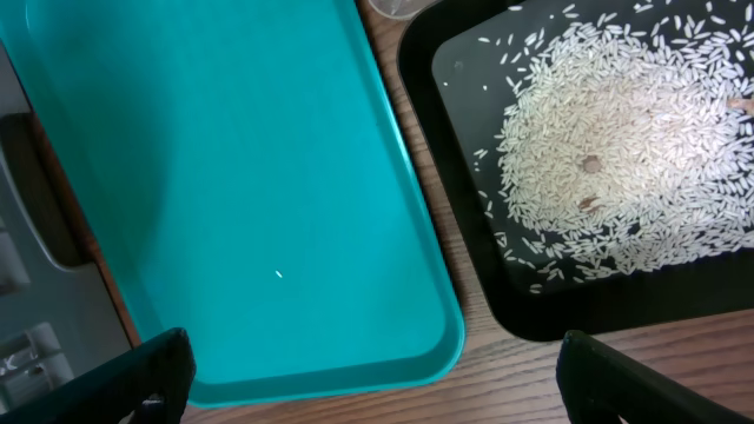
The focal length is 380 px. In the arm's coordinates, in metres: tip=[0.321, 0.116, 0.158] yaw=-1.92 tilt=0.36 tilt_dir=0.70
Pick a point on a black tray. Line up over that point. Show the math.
Black tray: pixel (705, 287)
Where the gripper would land: (450, 209)
Error right in the picture ≈ 0.133 m
Error up in the picture ≈ -0.030 m
Picture right, in the arm's axes = (cos(yaw), sin(yaw)) = (cos(-1.92), sin(-1.92)) = (-0.342, -0.940)
Picture up, in the arm's axes = (-sin(yaw), cos(yaw)) = (0.940, -0.342)
Move = error right × picture right + error up × picture up = 0.133 × (-0.342, -0.940) + (-0.030) × (0.940, -0.342) = (-0.074, -0.115) m
Goal = tip + move = (0.321, 0.116) + (-0.074, -0.115) = (0.247, 0.001) m
Length of the move = √((-0.074)² + (-0.115)²) = 0.137 m
Lined up to begin with (within 0.02 m)? 0.137 ≥ 0.02, so no
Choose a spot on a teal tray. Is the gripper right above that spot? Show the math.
Teal tray: pixel (210, 101)
Where the gripper would land: (450, 209)
Error right in the picture ≈ -0.186 m
Error up in the picture ≈ 0.064 m
Picture right, in the arm's axes = (cos(yaw), sin(yaw)) = (cos(-1.92), sin(-1.92)) = (-0.342, -0.940)
Picture up, in the arm's axes = (-sin(yaw), cos(yaw)) = (0.940, -0.342)
Move = error right × picture right + error up × picture up = -0.186 × (-0.342, -0.940) + 0.064 × (0.940, -0.342) = (0.124, 0.153) m
Goal = tip + move = (0.321, 0.116) + (0.124, 0.153) = (0.445, 0.269) m
Length of the move = √(0.124² + 0.153²) = 0.197 m
Lined up (within 0.02 m)? 0.197 ≥ 0.02, so no
